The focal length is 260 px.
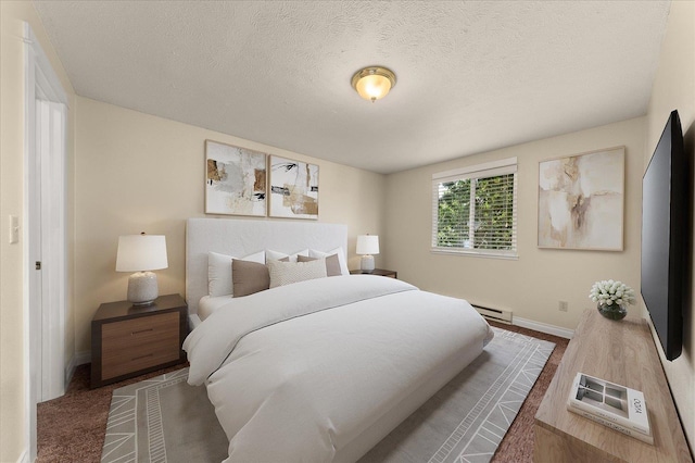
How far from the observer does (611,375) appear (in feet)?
4.14

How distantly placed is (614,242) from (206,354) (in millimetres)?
3763

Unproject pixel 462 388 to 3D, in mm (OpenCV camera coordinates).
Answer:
(875, 1198, 1991)

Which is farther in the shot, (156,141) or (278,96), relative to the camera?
(156,141)

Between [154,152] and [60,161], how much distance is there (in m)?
0.78

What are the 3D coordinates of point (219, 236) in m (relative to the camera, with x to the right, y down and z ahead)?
(-1.41, 0.05, 2.89)

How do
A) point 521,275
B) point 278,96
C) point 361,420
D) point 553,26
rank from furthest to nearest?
point 521,275 > point 278,96 > point 553,26 > point 361,420

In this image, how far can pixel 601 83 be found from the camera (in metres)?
1.98

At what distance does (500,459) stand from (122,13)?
3.17m

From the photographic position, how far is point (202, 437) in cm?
152

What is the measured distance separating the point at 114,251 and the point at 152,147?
3.52 feet

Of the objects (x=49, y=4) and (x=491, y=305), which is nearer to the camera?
(x=49, y=4)

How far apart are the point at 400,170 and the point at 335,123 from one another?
87.0 inches

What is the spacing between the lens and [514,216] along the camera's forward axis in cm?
340

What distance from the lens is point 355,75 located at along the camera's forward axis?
1904mm

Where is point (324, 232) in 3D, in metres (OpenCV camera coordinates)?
(-0.34, 0.01, 3.81)

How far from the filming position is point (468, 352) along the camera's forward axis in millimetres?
2230

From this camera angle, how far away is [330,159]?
4055mm

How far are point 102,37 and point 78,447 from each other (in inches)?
94.2

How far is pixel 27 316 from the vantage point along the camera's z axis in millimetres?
1279

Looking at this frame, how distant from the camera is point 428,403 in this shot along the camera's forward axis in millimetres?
1829

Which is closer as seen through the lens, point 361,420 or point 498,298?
point 361,420

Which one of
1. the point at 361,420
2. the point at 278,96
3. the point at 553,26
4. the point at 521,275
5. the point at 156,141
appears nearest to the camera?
the point at 361,420
